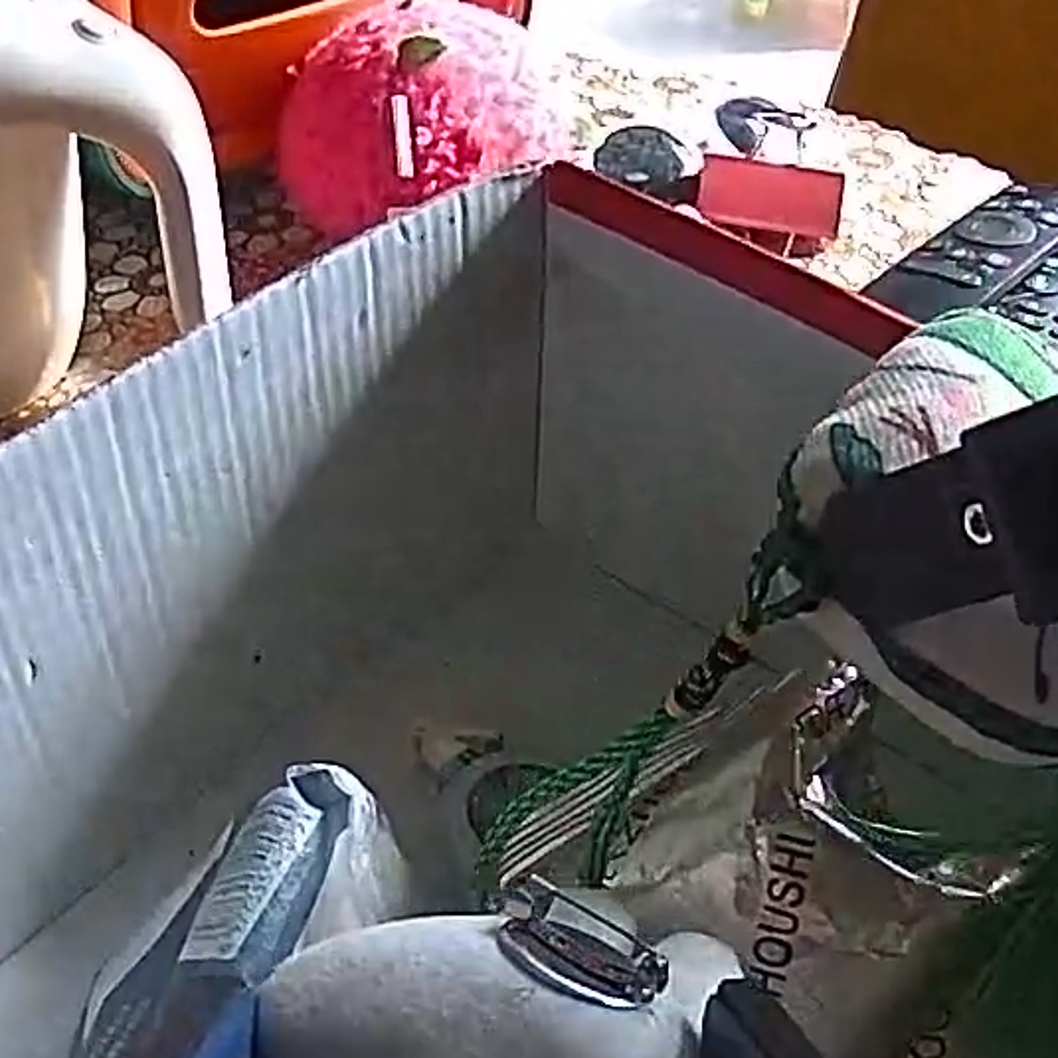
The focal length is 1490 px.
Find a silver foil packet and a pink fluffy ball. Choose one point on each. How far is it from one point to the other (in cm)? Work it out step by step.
Silver foil packet: at (813, 861), depth ≈ 22.4 cm
Pink fluffy ball: at (418, 103), depth ≈ 42.7 cm
Difference across the image ≈ 21.0 cm
Depth difference = 42.7 - 22.4 = 20.3 cm
Distance = √(difference across the image² + depth difference²) = √(21.0² + 20.3²) = 29.2 cm
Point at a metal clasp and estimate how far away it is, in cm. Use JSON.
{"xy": [586, 950], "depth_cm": 14.9}
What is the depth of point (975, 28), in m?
0.819
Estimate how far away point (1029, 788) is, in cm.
21.6
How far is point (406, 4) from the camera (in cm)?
44.8
